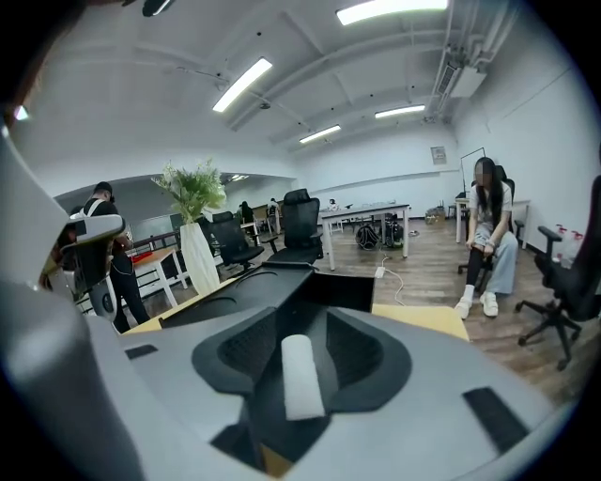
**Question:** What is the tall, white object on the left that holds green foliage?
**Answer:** It is a vase.

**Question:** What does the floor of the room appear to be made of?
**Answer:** Wood or wood-look planks

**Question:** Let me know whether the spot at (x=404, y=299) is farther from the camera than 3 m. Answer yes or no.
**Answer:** No

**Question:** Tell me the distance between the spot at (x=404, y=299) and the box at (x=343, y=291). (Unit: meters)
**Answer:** 1.31 m

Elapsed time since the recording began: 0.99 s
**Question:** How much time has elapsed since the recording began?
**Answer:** The elapsed time since the recording began is 0.99 s.

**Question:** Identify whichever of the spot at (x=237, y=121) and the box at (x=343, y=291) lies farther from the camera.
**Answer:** The spot at (x=237, y=121)

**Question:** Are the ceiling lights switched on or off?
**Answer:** The ceiling lights are switched on.

